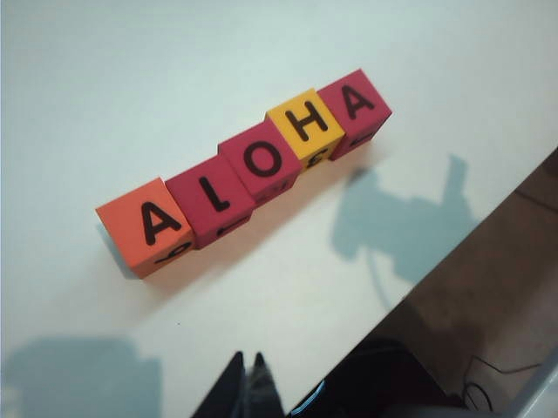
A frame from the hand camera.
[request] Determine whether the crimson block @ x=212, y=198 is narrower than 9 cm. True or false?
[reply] True
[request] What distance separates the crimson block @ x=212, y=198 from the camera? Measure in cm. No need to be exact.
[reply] It's 30 cm away.
